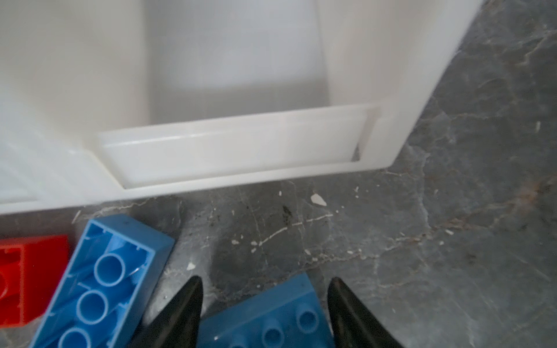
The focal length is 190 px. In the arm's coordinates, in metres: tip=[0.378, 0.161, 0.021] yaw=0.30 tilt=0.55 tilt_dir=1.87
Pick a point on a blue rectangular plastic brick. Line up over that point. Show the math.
Blue rectangular plastic brick: pixel (109, 280)
Where the gripper would land: (265, 274)
Gap right in the image ≈ -0.067 m
Gap up in the image ≈ 0.007 m (measured in the arm's xy plane; from this camera angle, the point appears below the landing spot)
Image right, in the arm's axes = (cos(yaw), sin(yaw)) = (cos(0.30), sin(0.30)) = (0.955, 0.296)
Image up, in the arm's axes = (-sin(yaw), cos(yaw)) = (-0.296, 0.955)
Move = gap right · image right + gap up · image up = -0.067 · (0.955, 0.296) + 0.007 · (-0.296, 0.955) = (-0.066, -0.013) m
Target = tip + move = (0.378, 0.161) + (-0.066, -0.013) = (0.312, 0.148) m
Distance to move = √((-0.066)² + (-0.013)²) = 0.067 m
Lined up before moving (within 0.02 m)? 0.067 ≥ 0.02, so no
